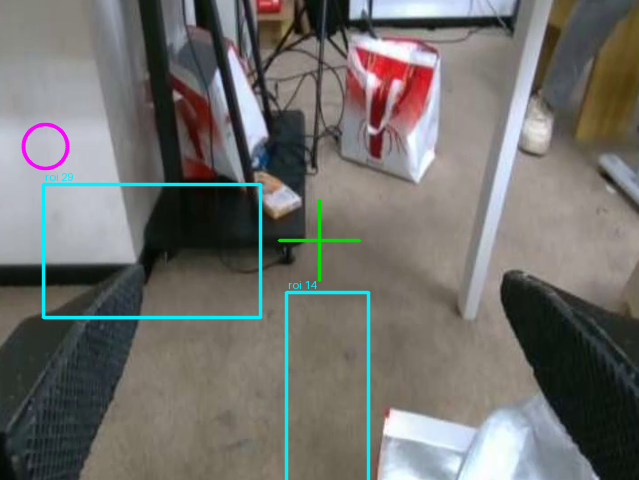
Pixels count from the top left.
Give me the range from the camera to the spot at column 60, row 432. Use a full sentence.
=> The camera's distance to the spot at column 60, row 432 comes out to 3.0 inches.
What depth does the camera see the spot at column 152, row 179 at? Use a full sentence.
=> Measured from the camera, the spot at column 152, row 179 is 45.9 inches away.
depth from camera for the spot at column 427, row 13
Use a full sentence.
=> Along the camera's viewing axis, the spot at column 427, row 13 is 111.3 inches out.
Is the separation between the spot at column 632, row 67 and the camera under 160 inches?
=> Yep.
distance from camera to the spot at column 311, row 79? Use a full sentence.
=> The depth at the spot at column 311, row 79 is 84.0 inches.
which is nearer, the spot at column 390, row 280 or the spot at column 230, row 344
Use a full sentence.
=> Between the spot at column 390, row 280 and the spot at column 230, row 344, the one more in the foreground is the spot at column 230, row 344.
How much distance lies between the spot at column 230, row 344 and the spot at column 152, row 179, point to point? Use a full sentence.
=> The distance from the spot at column 230, row 344 to the spot at column 152, row 179 is 17.7 inches.
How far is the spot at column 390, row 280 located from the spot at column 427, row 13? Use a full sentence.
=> The estimated distance from the spot at column 427, row 13 to the spot at column 390, row 280 is 82.9 inches.
